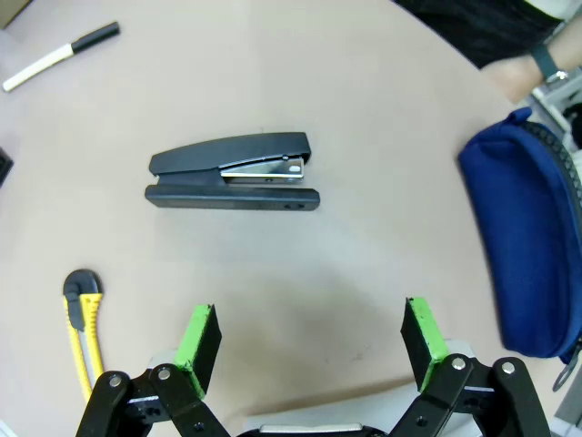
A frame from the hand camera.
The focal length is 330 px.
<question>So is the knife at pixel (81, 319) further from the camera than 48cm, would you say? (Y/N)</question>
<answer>N</answer>
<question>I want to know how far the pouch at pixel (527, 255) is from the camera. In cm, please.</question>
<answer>23.1cm</answer>
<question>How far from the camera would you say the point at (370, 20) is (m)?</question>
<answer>0.281m</answer>
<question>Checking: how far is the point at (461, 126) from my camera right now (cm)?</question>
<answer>27.9cm</answer>
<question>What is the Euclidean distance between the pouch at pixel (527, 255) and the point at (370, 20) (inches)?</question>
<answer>10.4in</answer>
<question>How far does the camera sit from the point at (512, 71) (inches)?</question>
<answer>12.9in</answer>
